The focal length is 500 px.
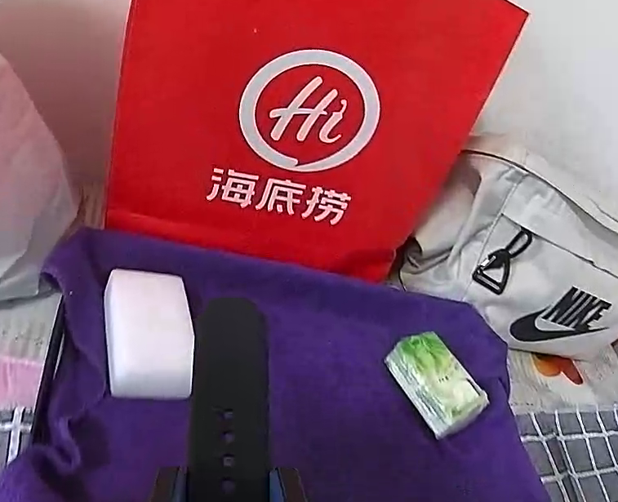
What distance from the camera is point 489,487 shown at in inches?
12.63

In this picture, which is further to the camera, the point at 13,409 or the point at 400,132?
the point at 400,132

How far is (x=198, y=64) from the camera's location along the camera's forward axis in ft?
0.876

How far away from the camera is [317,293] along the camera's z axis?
38.1 cm

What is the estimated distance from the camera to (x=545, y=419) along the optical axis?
419 millimetres

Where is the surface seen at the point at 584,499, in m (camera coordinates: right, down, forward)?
(0.265, 0.208, 0.372)

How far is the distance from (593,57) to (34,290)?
552 millimetres

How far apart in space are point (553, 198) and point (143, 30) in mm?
336

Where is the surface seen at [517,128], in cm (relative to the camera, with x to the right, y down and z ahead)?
(21.9, -13.4, 48.3)

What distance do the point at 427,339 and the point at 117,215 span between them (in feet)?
0.818

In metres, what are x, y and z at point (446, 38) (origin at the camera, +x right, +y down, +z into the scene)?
(0.086, -0.131, 0.279)

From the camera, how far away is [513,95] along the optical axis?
1.498 feet

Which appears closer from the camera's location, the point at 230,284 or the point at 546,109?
the point at 230,284

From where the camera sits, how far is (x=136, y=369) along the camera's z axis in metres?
0.265

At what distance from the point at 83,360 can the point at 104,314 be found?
0.102 ft

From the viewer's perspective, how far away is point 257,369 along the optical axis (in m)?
0.121

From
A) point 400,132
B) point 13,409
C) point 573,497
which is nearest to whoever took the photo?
point 13,409

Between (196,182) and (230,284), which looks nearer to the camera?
(196,182)

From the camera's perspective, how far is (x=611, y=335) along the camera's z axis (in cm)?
49.4

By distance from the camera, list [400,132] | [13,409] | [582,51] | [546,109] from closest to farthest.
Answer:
1. [13,409]
2. [400,132]
3. [582,51]
4. [546,109]

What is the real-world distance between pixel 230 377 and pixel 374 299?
0.285 meters

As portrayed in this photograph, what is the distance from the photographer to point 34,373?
0.269 m

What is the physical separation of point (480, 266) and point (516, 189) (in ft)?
0.242
